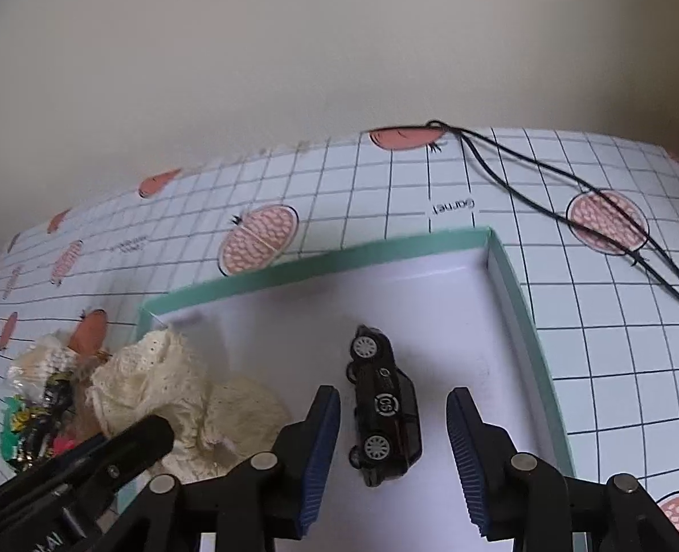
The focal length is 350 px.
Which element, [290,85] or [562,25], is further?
[290,85]

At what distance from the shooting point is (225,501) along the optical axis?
0.205ft

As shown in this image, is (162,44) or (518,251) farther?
(162,44)

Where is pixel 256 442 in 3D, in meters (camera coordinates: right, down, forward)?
(-0.039, 0.073, 0.142)

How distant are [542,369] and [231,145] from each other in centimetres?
31.8

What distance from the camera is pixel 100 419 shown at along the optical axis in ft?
0.448

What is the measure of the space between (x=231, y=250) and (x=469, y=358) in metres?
0.172

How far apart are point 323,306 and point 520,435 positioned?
0.387ft

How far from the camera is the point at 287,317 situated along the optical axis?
0.191 meters

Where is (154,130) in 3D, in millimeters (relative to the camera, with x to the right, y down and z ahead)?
(-226, -173, 354)

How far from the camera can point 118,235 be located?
1.008 feet

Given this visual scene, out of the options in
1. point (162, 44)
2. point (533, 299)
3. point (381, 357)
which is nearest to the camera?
point (381, 357)

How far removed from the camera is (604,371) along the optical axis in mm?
131

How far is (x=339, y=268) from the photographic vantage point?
18.8cm

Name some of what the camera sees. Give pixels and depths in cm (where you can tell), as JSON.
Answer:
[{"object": "black toy car", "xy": [384, 410], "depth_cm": 12.5}, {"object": "black cable", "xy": [583, 220]}, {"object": "grid-pattern tablecloth", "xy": [639, 358], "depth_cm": 12.7}]

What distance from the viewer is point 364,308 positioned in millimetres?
182

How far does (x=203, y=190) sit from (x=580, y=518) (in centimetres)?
33.1

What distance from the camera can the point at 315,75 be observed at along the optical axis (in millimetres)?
287
